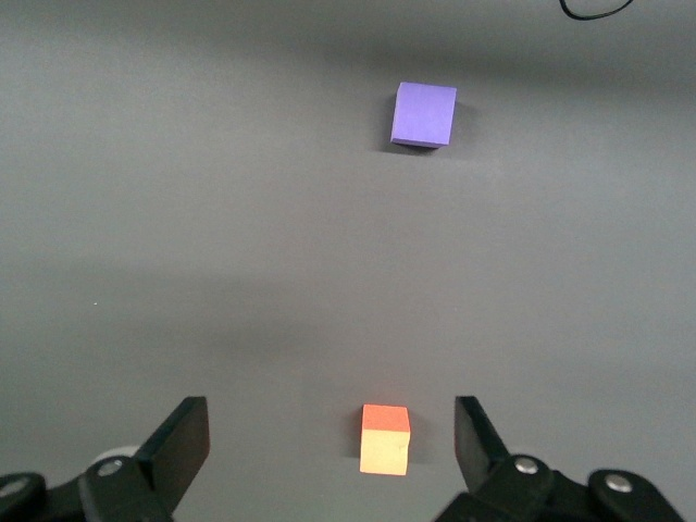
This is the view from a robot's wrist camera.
The breadth of the purple block at (424, 113) is about 6.2cm.
The breadth of the orange block at (385, 439) is about 6.1cm.
The actual distance between the purple block at (424, 113) and the orange block at (385, 439) is close to 39.8cm.
The purple block at (424, 113) is at a depth of 46.2cm.
